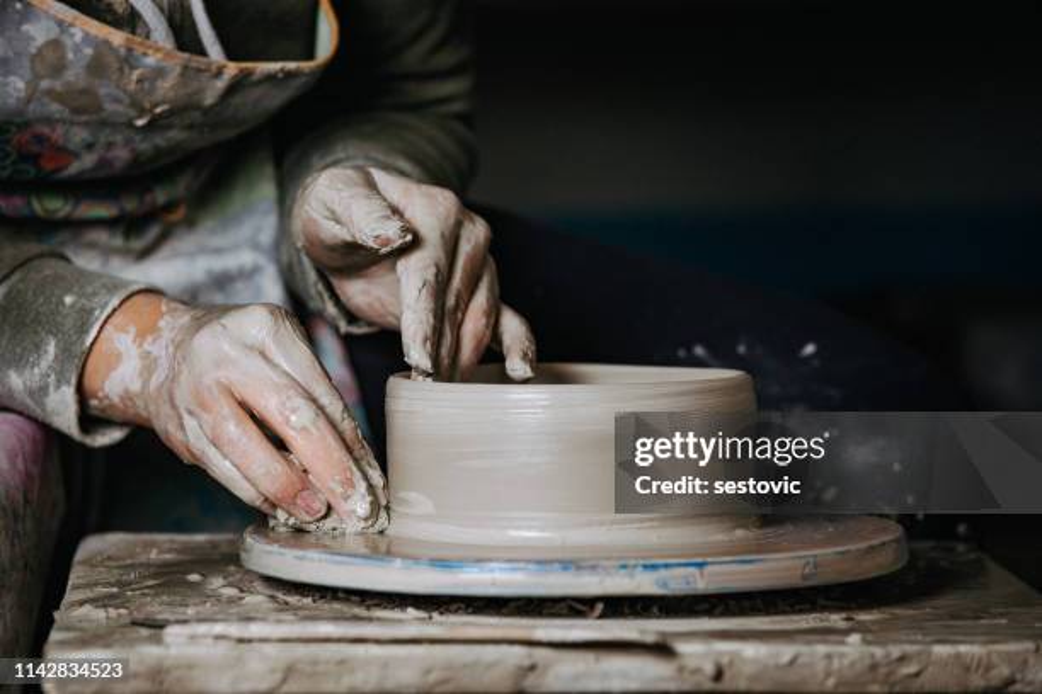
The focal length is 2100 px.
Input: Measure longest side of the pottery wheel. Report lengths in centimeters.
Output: About 32.0 cm.
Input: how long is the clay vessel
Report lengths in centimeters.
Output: It's about 18.9 cm long.
